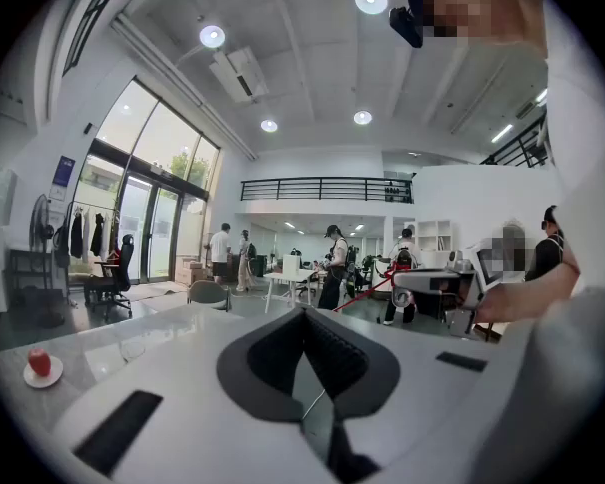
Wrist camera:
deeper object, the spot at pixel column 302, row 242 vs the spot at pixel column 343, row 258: The spot at pixel column 302, row 242
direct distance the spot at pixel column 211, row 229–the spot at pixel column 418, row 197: 6.03 m
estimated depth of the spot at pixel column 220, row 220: 4.41 m
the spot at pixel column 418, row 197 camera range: 3.57 m
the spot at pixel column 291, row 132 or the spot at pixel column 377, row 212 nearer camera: The spot at pixel column 377, row 212
